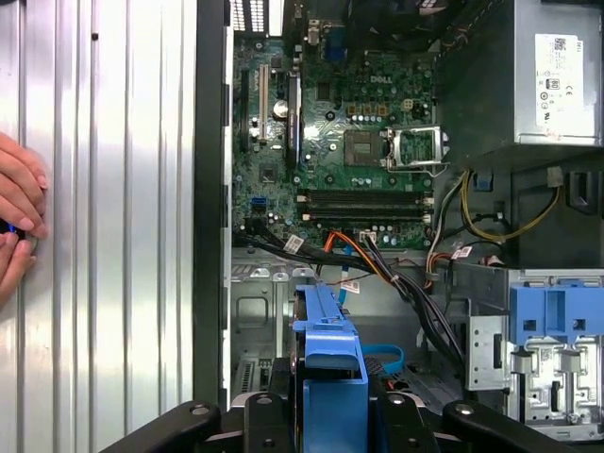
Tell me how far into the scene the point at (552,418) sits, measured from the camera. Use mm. 312
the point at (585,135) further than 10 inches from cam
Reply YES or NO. YES
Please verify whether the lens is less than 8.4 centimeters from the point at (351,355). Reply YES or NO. NO
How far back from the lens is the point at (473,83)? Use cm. 37.6
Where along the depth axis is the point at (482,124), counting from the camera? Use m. 0.360
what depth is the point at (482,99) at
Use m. 0.360
